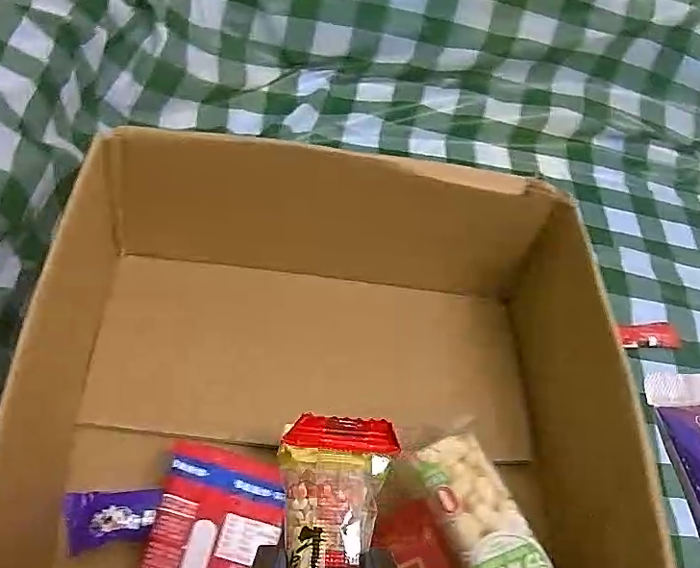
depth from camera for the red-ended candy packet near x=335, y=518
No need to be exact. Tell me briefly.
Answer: The camera is 0.14 metres from the red-ended candy packet near x=335, y=518.
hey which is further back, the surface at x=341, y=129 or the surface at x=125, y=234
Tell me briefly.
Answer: My answer is the surface at x=341, y=129.
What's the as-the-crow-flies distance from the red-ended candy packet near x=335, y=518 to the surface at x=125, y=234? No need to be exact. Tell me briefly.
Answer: Somewhere around 0.34 metres.
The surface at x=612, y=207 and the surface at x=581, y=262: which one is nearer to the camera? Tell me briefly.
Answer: Closer: the surface at x=581, y=262
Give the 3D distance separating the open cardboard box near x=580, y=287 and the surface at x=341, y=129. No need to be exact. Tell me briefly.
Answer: roughly 0.31 metres
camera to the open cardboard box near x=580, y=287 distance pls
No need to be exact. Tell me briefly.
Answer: Roughly 0.39 metres from the viewpoint.
